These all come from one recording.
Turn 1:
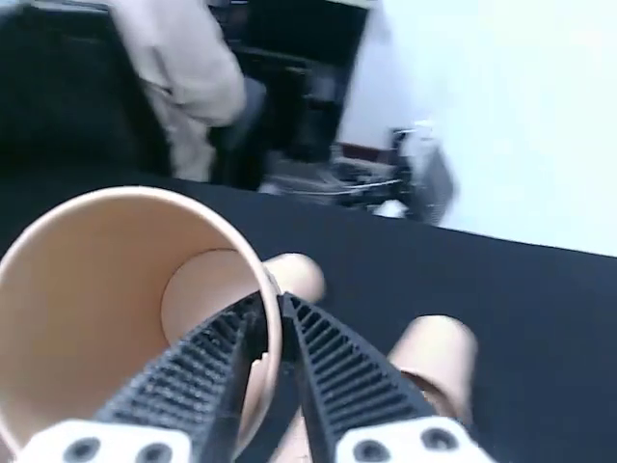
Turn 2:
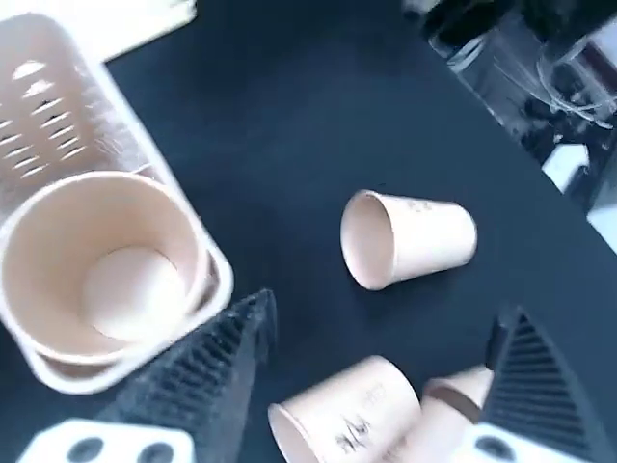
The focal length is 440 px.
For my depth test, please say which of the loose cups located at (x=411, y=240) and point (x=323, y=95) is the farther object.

Point (x=323, y=95)

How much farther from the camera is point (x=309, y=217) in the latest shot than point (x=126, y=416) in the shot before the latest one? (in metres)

0.286 m

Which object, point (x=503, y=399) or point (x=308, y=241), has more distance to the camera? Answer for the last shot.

Point (x=308, y=241)

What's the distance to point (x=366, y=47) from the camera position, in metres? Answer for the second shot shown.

0.410 m

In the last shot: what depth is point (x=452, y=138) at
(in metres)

0.422 m

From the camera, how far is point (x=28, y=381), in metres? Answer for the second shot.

0.289 m

